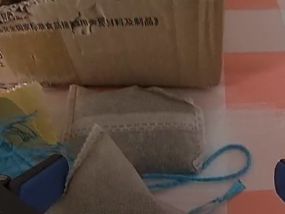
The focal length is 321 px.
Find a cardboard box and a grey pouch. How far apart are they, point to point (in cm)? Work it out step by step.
Cardboard box: at (119, 48), depth ≈ 18.9 cm
Grey pouch: at (140, 130), depth ≈ 18.4 cm
Offset across the image ≈ 5.0 cm
Depth offset = 18.9 − 18.4 = 0.5 cm
Straight-line distance = √(offset across the image² + depth offset²) = √(5.0² + 0.5²) = 5.0 cm
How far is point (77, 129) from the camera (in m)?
0.188
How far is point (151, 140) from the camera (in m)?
0.182
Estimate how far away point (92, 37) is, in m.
0.184
